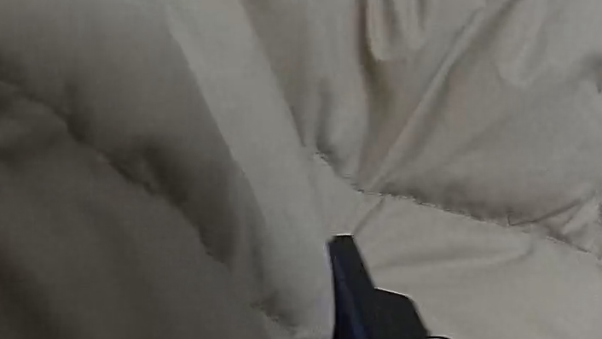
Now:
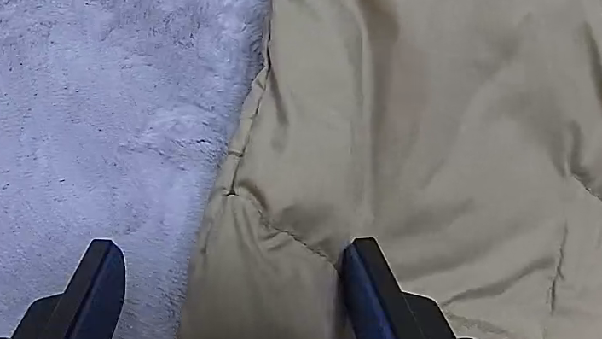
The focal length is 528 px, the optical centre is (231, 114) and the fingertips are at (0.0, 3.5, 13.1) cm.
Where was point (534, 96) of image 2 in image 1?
[277, 34]
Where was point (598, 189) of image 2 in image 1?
[350, 174]
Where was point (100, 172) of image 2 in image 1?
out of view
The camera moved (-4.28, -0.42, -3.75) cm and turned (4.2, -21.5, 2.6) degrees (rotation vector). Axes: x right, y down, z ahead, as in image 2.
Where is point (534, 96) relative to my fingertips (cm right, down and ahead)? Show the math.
Match in image 1: (277, 34)
Lens distortion: too large to triangulate
Estimated depth ≈ 14.3 cm
Right of the camera ≈ 9.3 cm
Down from the camera ≈ -0.5 cm
From the fingertips = (right, down, depth) − fingertips = (9.3, -0.5, 14.3) − (0.0, 3.5, 13.1) = (9.3, -4.0, 1.2) cm
Would the fingertips close on that exact spot? no
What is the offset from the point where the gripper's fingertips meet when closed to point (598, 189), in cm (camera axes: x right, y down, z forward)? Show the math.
Match in image 1: (350, 174)
Lens distortion: too large to triangulate
Estimated depth ≈ 14.7 cm
Right of the camera ≈ 12.5 cm
Down from the camera ≈ 2.6 cm
From the fingertips = (right, down, depth) − fingertips = (12.5, 2.6, 14.7) − (0.0, 3.5, 13.1) = (12.5, -0.9, 1.6) cm
Would the fingertips close on that exact spot? no
